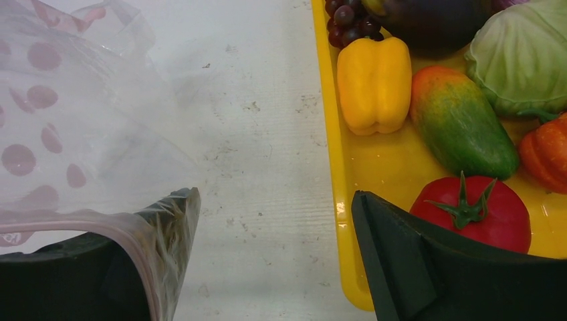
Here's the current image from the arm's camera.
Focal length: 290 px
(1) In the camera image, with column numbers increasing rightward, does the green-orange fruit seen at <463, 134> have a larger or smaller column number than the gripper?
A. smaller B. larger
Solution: B
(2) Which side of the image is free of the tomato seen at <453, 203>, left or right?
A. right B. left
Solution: B
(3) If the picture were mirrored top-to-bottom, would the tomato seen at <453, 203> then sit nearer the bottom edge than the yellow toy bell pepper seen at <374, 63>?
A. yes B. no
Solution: B
